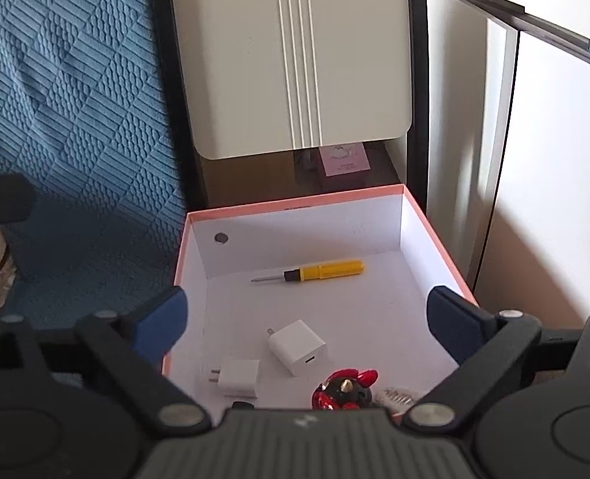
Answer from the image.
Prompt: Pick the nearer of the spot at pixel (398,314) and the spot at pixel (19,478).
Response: Going with the spot at pixel (19,478).

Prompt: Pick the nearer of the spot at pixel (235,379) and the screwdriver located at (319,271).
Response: Going with the spot at pixel (235,379).

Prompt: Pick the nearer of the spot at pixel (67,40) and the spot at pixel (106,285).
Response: Going with the spot at pixel (67,40).

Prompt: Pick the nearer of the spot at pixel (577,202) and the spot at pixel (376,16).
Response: Going with the spot at pixel (577,202).

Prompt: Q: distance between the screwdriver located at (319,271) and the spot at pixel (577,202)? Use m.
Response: That's roughly 0.355 m.

